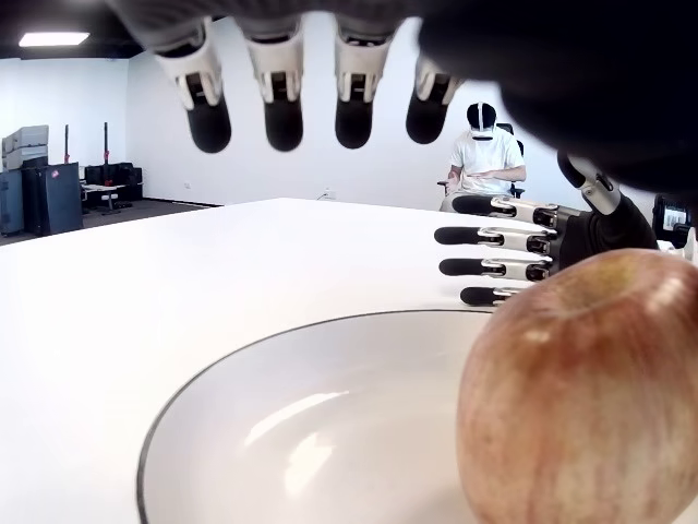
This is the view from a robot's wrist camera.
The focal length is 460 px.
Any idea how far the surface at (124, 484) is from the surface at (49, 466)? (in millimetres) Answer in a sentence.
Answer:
The distance is about 34mm.
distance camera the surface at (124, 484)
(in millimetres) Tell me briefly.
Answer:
125mm from the camera.
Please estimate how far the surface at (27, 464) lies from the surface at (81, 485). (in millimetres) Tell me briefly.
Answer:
28mm or so.
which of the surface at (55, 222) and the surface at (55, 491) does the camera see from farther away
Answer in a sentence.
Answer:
The surface at (55, 222) is further.
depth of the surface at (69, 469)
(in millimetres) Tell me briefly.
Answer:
124mm from the camera.
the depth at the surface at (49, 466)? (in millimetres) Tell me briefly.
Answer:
Somewhere near 123mm.
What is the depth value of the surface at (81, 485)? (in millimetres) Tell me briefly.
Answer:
Roughly 118mm.
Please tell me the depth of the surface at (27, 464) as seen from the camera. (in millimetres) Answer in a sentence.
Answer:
Its depth is about 119mm.
